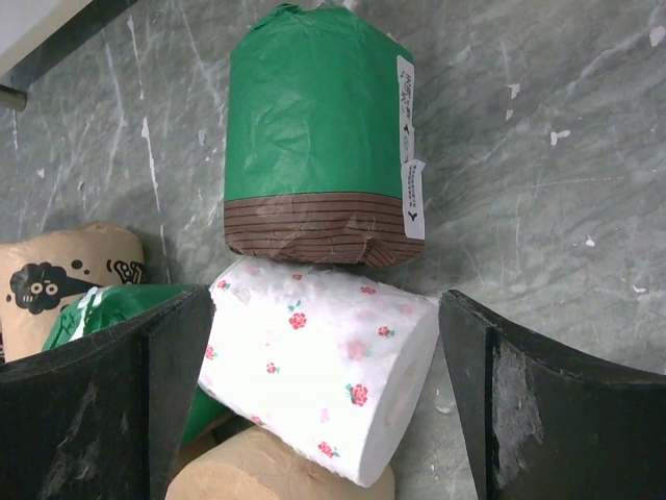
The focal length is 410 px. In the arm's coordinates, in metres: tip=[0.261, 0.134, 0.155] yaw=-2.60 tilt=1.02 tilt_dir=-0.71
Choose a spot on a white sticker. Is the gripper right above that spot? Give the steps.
White sticker: at (412, 184)
Where the gripper would land: (433, 283)
Offset right in the picture ≈ 0.002 m
Offset up in the picture ≈ 0.057 m
Picture right, in the arm's axes = (cos(yaw), sin(yaw)) = (cos(-2.60), sin(-2.60)) = (-0.857, -0.516)
Picture up, in the arm's axes = (-sin(yaw), cos(yaw)) = (0.516, -0.857)
Move = offset right · picture right + offset up · picture up = 0.002 · (-0.857, -0.516) + 0.057 · (0.516, -0.857) = (0.028, -0.050) m
Goal = tip + move = (0.261, 0.134) + (0.028, -0.050) = (0.289, 0.084) m
Length of the move = √(0.028² + (-0.050)²) = 0.057 m
Lined up (within 0.02 m)? 0.057 ≥ 0.02, so no
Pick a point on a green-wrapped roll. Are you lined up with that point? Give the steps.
Green-wrapped roll: at (323, 188)
Where the gripper would land: (433, 283)
Offset right in the picture ≈ -0.030 m
Offset up in the picture ≈ 0.049 m
Picture right, in the arm's axes = (cos(yaw), sin(yaw)) = (cos(-2.60), sin(-2.60)) = (-0.857, -0.516)
Picture up, in the arm's axes = (-sin(yaw), cos(yaw)) = (0.516, -0.857)
Move = offset right · picture right + offset up · picture up = -0.030 · (-0.857, -0.516) + 0.049 · (0.516, -0.857) = (0.051, -0.027) m
Goal = tip + move = (0.261, 0.134) + (0.051, -0.027) = (0.312, 0.107) m
Length of the move = √(0.051² + (-0.027)²) = 0.058 m
Lined up (within 0.02 m)? 0.058 ≥ 0.02, so no
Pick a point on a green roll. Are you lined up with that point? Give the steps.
Green roll: at (102, 307)
Where the gripper would land: (433, 283)
Offset right in the picture ≈ -0.160 m
Offset up in the picture ≈ -0.014 m
Picture right, in the arm's axes = (cos(yaw), sin(yaw)) = (cos(-2.60), sin(-2.60)) = (-0.857, -0.516)
Picture up, in the arm's axes = (-sin(yaw), cos(yaw)) = (0.516, -0.857)
Move = offset right · picture right + offset up · picture up = -0.160 · (-0.857, -0.516) + (-0.014) · (0.516, -0.857) = (0.130, 0.095) m
Goal = tip + move = (0.261, 0.134) + (0.130, 0.095) = (0.391, 0.229) m
Length of the move = √(0.130² + 0.095²) = 0.161 m
Lined up (within 0.02 m)? 0.161 ≥ 0.02, so no
